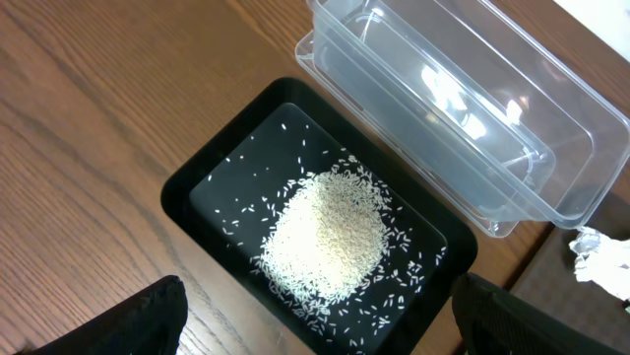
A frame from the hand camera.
**Question:** How far apart sideways are the gripper tips and the white tissue seen at (602, 260), and in what direction? Answer in cm. Round it.
**Answer:** right: 31 cm

**Question:** I need to center on the black tray seen at (287, 105). Shift left or right?
**Answer:** left

**Question:** Compute the distance along the gripper's forward axis from the finger tips to the black tray seen at (287, 105). Answer in cm. Round it.
**Answer:** 29 cm

